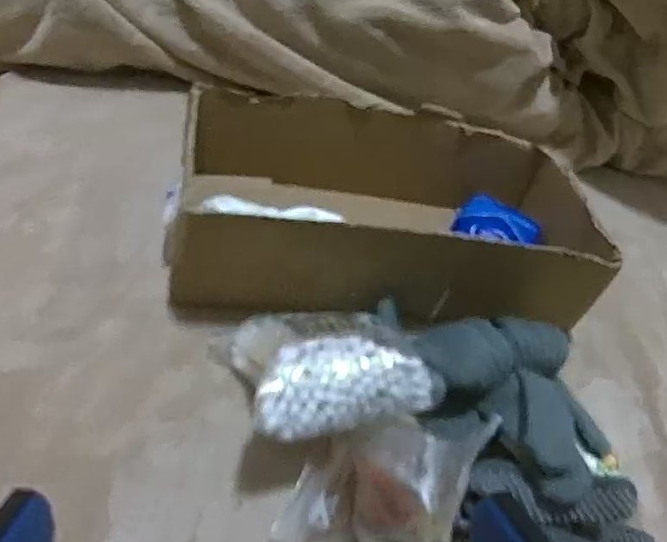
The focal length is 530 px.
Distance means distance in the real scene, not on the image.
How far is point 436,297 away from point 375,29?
25.4 cm

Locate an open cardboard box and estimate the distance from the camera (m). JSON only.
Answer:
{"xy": [373, 266], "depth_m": 0.255}

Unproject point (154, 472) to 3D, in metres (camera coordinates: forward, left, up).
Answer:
(0.198, 0.073, -0.083)

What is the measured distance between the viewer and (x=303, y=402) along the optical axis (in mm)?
184

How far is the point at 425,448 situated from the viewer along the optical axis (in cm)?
19.2

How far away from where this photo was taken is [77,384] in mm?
214

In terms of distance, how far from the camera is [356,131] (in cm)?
33.7

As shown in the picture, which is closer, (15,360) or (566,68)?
(15,360)

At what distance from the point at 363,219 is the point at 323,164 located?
0.045 meters

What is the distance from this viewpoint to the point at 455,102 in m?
0.458

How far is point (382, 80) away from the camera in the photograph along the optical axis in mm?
441

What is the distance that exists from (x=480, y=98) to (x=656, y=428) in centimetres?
31.4

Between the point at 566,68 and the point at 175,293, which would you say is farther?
the point at 566,68

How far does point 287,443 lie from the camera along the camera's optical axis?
224 mm

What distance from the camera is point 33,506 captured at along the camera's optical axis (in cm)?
8.9

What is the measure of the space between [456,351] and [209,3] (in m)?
0.346

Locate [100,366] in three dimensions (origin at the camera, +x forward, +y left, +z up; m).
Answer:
(0.224, 0.107, -0.043)

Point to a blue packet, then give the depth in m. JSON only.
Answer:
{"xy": [496, 219], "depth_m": 0.347}

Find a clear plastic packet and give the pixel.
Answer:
(369, 494)

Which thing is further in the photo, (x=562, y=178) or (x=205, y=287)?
(x=562, y=178)
